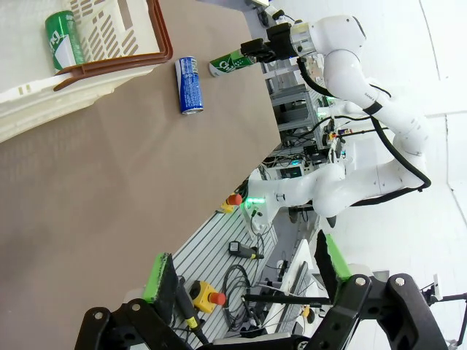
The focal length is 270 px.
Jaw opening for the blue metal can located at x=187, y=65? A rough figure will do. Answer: Somewhere near 5 centimetres.
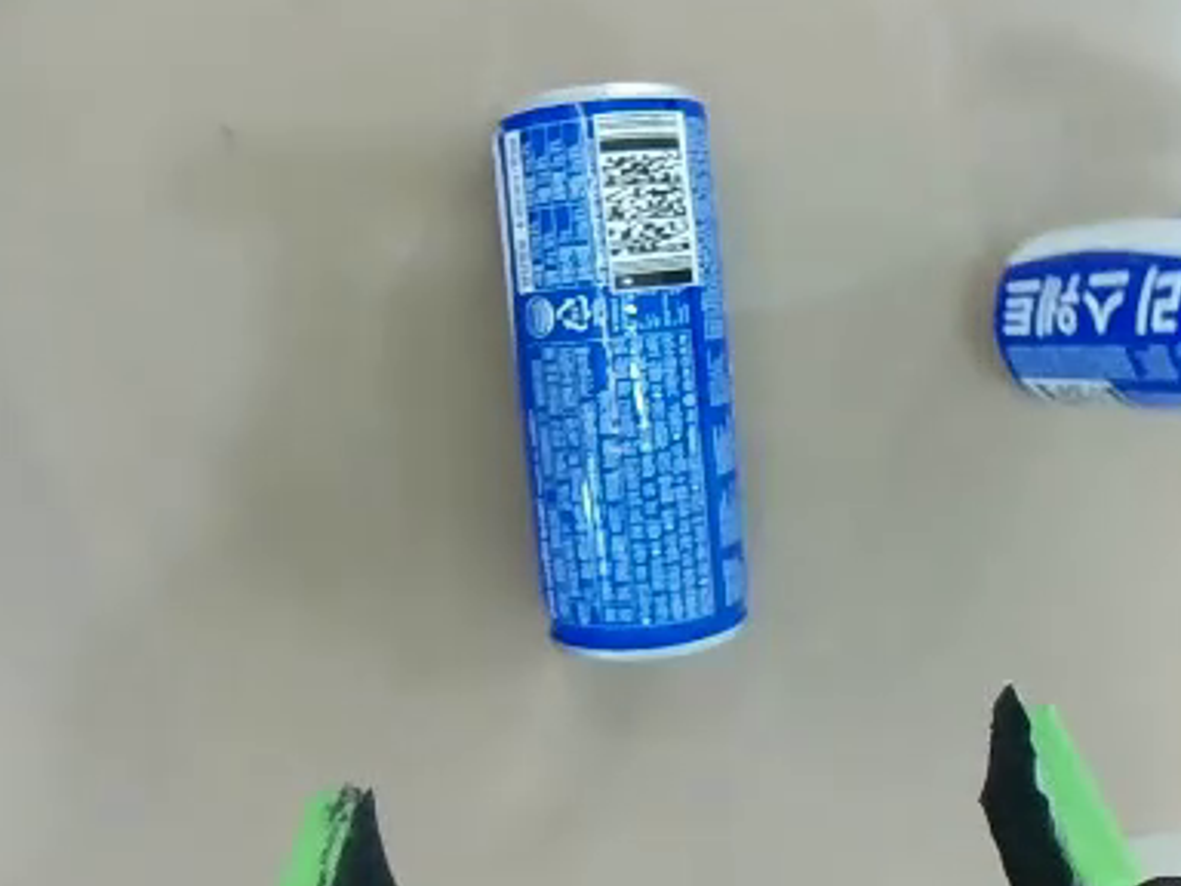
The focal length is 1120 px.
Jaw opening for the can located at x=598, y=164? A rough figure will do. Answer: Somewhere near 5 centimetres.
